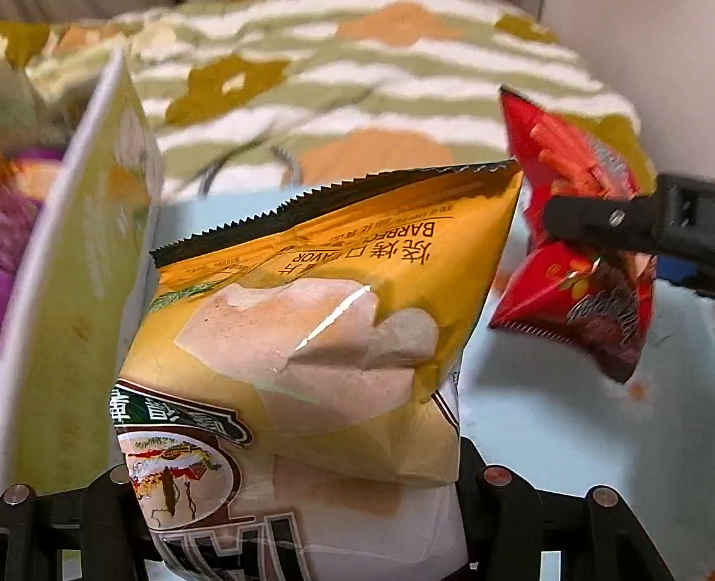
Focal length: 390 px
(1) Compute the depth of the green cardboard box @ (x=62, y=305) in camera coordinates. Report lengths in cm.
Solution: In this image, the depth of the green cardboard box @ (x=62, y=305) is roughly 13.4 cm.
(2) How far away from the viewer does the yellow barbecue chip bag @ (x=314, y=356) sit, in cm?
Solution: Relative to the camera, the yellow barbecue chip bag @ (x=314, y=356) sits at a depth of 6.7 cm.
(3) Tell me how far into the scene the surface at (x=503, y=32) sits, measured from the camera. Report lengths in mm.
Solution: The surface at (x=503, y=32) is at a depth of 755 mm.
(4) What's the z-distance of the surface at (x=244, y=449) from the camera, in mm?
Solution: Measured from the camera, the surface at (x=244, y=449) is 67 mm away.
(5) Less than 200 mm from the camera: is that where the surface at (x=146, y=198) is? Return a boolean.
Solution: False
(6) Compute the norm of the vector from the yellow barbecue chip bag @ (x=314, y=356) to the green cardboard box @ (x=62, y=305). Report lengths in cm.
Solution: The segment joining the yellow barbecue chip bag @ (x=314, y=356) and the green cardboard box @ (x=62, y=305) has a length of 13.8 cm.
